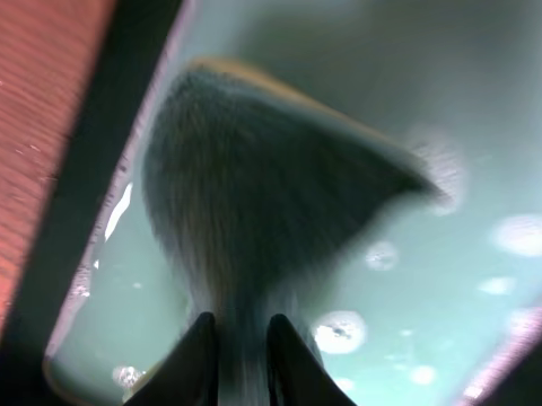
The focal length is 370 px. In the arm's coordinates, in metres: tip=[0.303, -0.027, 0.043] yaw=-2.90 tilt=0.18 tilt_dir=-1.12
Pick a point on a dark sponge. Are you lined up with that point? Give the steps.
Dark sponge: at (262, 193)
Going straight down, the gripper lands at: (245, 252)
Error right in the picture ≈ 0.006 m
Error up in the picture ≈ 0.028 m
Picture right, in the arm's axes = (cos(yaw), sin(yaw)) = (cos(-2.90), sin(-2.90)) = (-0.971, -0.239)
Picture up, in the arm's axes = (-sin(yaw), cos(yaw)) = (0.239, -0.971)
Move = error right * picture right + error up * picture up = 0.006 * (-0.971, -0.239) + 0.028 * (0.239, -0.971) = (0.001, -0.029) m
Goal = tip + move = (0.303, -0.027) + (0.001, -0.029) = (0.304, -0.056) m
Length of the move = sqrt(0.001^2 + (-0.029)^2) = 0.029 m
Lined up (within 0.02 m)? 0.029 >= 0.02, so no
